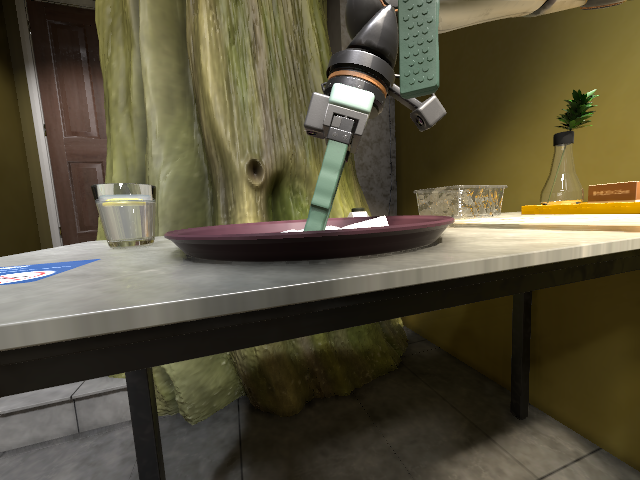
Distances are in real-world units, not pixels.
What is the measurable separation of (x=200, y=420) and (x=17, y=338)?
3.946 ft

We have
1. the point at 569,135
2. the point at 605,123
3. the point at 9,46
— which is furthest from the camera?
the point at 9,46

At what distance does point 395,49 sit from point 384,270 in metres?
0.219

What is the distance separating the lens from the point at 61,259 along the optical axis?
0.310m

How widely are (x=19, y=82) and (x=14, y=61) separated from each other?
0.148 metres

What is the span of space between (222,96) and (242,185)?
13.25 inches

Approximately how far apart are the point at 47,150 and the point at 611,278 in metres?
3.378

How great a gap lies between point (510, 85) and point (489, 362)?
1.155 meters

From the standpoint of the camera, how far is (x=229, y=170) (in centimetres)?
105.2

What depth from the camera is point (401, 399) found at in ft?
3.682

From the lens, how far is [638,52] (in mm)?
713

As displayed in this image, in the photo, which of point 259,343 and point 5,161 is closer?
point 259,343

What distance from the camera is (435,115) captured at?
0.276m

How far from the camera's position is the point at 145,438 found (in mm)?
586

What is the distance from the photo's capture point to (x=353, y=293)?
16.1 centimetres

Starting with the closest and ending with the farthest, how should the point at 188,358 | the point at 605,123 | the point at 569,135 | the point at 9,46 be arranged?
the point at 188,358, the point at 569,135, the point at 605,123, the point at 9,46

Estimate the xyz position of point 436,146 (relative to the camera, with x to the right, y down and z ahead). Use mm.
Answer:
(608, -488, 1414)

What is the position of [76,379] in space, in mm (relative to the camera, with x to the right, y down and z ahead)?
(-161, 93, 180)

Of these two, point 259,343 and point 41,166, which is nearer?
point 259,343

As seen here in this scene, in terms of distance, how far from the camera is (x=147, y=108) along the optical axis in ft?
3.335

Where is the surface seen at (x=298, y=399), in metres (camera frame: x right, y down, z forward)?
(-0.087, 0.642, 1.091)

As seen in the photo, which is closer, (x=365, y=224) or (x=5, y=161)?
(x=365, y=224)

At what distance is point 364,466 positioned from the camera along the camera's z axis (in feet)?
2.749
